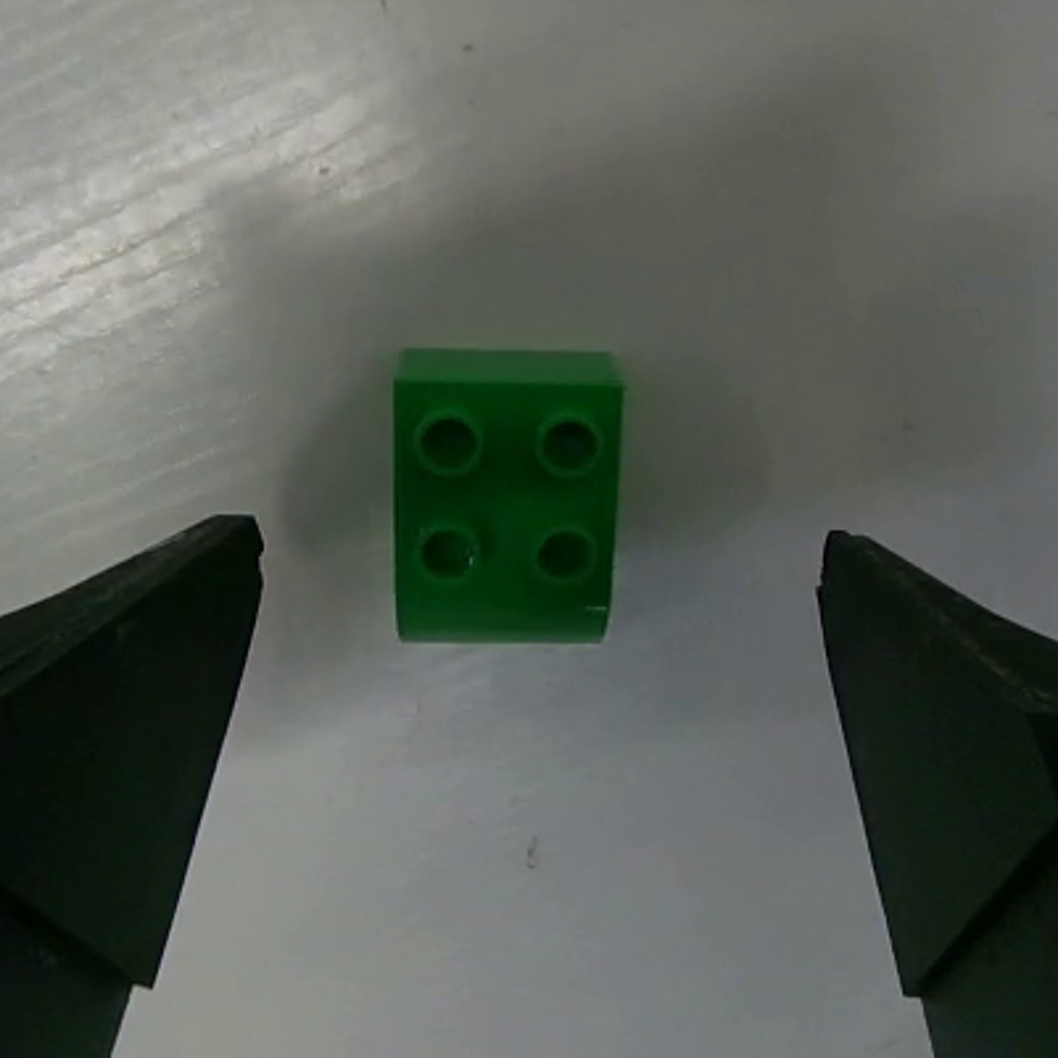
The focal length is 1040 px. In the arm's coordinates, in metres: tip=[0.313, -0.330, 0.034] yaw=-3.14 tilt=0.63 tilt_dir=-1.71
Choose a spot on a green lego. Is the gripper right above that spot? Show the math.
Green lego: pixel (505, 497)
Where the gripper would land: (532, 550)
Error right in the image ≈ -0.004 m
Error up in the image ≈ 0.009 m
Image right, in the arm's axes = (cos(yaw), sin(yaw)) = (cos(-3.14), sin(-3.14)) = (-1.000, -0.002)
Image up, in the arm's axes = (-sin(yaw), cos(yaw)) = (0.002, -1.000)
Move = error right · image right + error up · image up = -0.004 · (-1.000, -0.002) + 0.009 · (0.002, -1.000) = (0.004, -0.009) m
New position = tip + move = (0.313, -0.330) + (0.004, -0.009) = (0.317, -0.339) m
Length of the move = √(0.004² + (-0.009)²) = 0.010 m
Lined up (within 0.02 m)? 0.010 < 0.02, so yes
